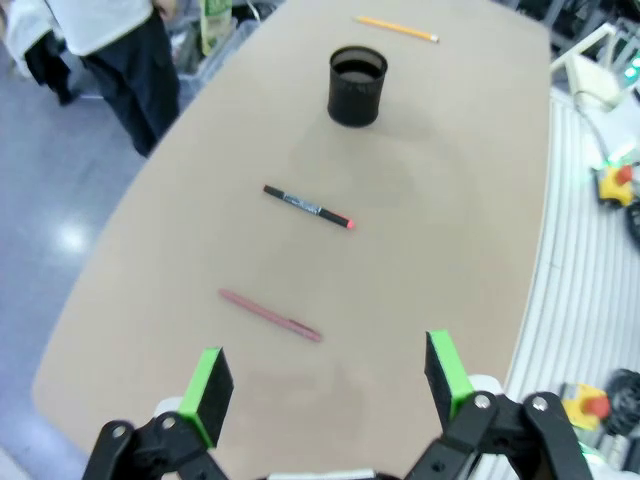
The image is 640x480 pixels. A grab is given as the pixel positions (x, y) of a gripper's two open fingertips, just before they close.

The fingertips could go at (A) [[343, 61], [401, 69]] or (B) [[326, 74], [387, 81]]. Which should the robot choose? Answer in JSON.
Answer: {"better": "B", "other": "finger_hits_object"}

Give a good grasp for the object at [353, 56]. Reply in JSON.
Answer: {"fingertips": [[326, 74], [387, 82]]}

